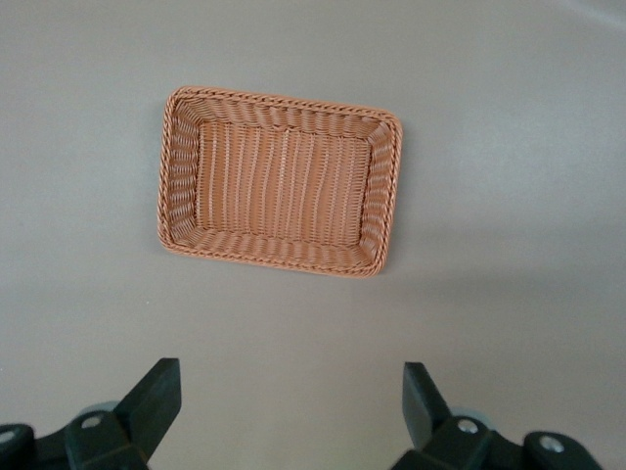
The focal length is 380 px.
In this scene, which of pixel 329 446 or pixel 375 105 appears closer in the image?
pixel 375 105

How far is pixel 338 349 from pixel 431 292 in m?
0.184

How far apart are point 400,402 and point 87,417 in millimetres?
626

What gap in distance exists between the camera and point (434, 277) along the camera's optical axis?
62.8 centimetres

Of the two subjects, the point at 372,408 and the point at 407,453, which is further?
the point at 372,408

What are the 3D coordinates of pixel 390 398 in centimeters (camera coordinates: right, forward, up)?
(13.0, 65.6, -27.6)

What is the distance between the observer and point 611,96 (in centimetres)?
58.7

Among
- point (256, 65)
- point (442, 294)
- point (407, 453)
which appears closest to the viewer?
point (407, 453)

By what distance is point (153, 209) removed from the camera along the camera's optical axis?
2.043 ft

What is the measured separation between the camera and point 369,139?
1.946ft

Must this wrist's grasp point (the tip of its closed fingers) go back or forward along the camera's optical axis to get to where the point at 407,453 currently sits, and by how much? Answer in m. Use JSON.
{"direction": "back", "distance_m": 0.076}

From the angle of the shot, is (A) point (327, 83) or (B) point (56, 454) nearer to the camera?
(B) point (56, 454)

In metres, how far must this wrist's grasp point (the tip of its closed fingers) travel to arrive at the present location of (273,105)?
0.460

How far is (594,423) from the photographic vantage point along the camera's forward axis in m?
0.654

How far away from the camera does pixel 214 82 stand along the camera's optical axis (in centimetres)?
59.5

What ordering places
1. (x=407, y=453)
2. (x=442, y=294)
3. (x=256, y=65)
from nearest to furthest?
1. (x=407, y=453)
2. (x=256, y=65)
3. (x=442, y=294)

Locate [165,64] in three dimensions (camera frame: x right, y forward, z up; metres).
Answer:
(-0.237, 0.593, 0.276)

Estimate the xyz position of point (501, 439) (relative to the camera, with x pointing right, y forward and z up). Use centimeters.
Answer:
(5.3, 10.8, -5.7)

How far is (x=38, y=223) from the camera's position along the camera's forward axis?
0.629 m

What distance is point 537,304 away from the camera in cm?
63.0

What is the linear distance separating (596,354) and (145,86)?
2.848 feet

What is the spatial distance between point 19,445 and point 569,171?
717 mm

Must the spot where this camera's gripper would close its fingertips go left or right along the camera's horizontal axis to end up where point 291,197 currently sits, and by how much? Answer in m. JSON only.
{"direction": "left", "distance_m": 0.029}

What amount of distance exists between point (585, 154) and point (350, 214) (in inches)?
15.19

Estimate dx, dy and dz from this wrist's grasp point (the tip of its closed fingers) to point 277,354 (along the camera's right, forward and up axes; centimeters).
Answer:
(-5.6, 48.6, -13.6)

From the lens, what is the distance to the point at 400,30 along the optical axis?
580mm

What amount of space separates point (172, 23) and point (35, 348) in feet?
1.951
